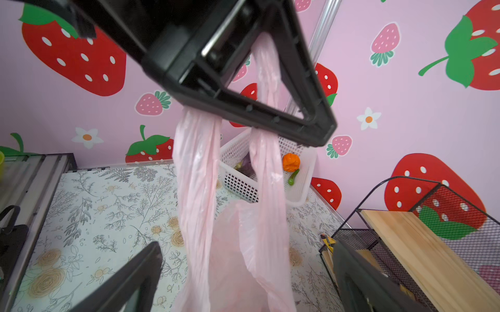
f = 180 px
- sideways offset of the white basket at pixel (237, 186) from fingertips: 0.02 meters to the left.
- measured depth of the white basket at pixel (237, 186): 0.49 meters.
